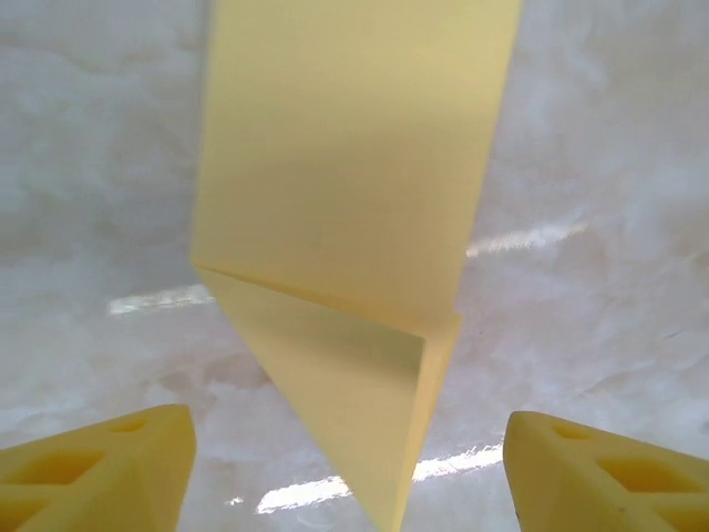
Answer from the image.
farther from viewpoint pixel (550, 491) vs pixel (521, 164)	pixel (521, 164)
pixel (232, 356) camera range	159 millimetres
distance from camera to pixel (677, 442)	172 millimetres
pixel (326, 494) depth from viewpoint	164 millimetres
